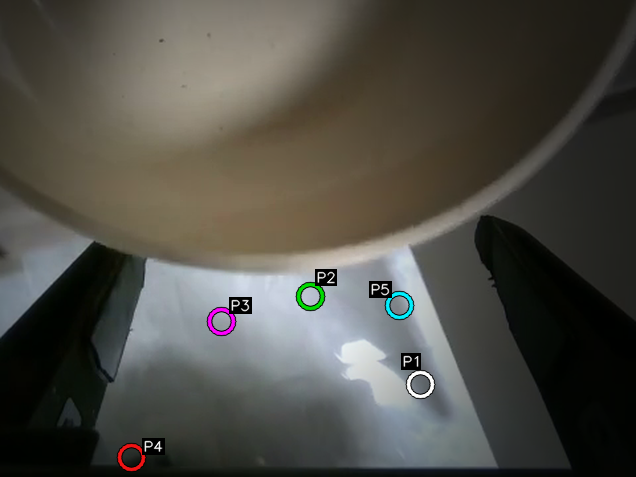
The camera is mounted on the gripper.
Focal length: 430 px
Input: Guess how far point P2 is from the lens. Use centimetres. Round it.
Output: Approximately 56cm.
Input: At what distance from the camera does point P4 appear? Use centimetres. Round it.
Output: Approximately 54cm.
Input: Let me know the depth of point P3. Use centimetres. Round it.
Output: 54cm, roughly.
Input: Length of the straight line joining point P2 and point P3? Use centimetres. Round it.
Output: It's about 12cm.
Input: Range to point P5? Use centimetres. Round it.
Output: Close to 58cm.
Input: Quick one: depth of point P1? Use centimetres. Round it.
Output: 59cm.
